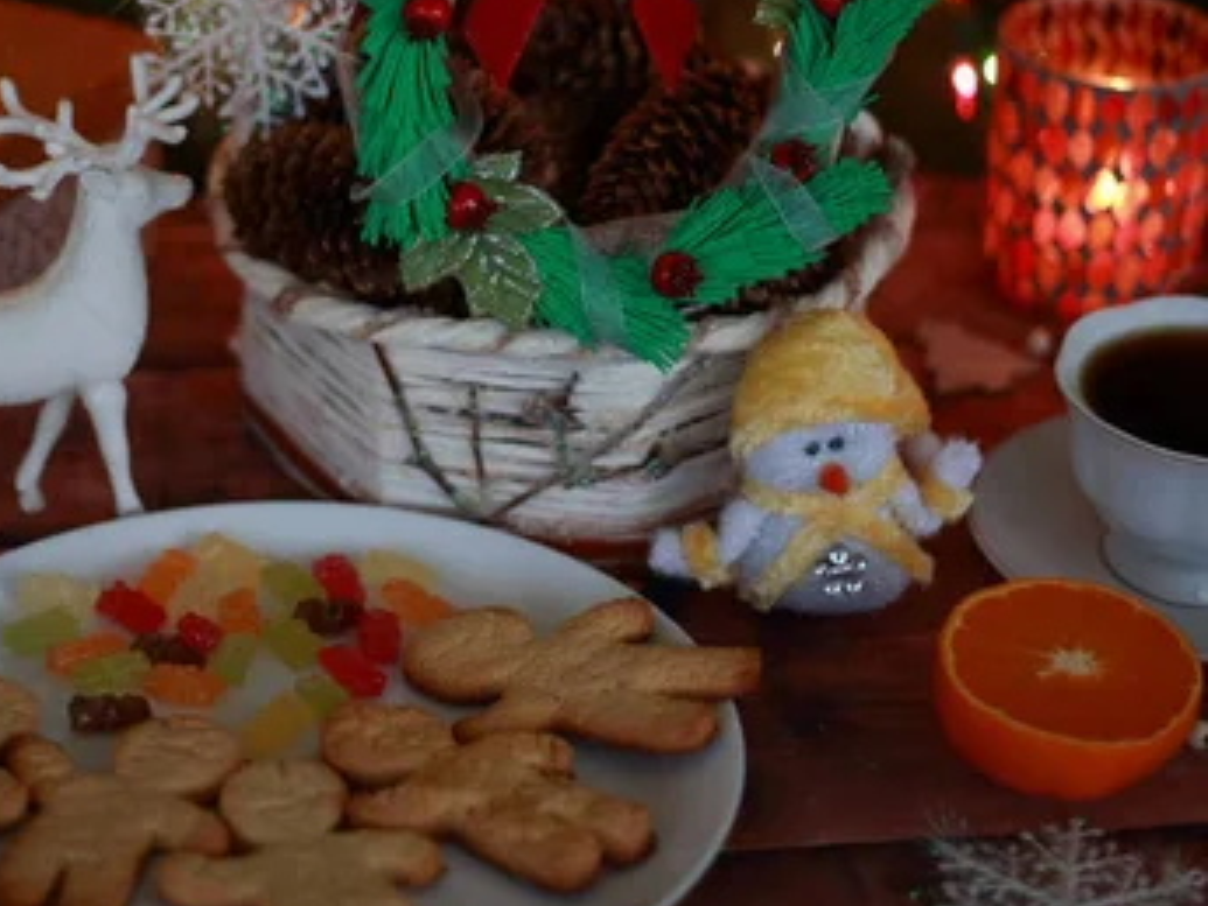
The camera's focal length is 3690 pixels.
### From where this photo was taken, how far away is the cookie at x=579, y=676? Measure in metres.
1.051

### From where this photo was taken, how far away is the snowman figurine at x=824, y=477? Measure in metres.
1.090

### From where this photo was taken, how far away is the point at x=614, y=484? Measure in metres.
1.142

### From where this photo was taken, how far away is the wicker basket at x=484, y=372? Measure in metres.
1.121

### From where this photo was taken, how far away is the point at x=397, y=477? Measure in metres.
1.150

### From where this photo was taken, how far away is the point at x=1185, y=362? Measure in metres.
1.134

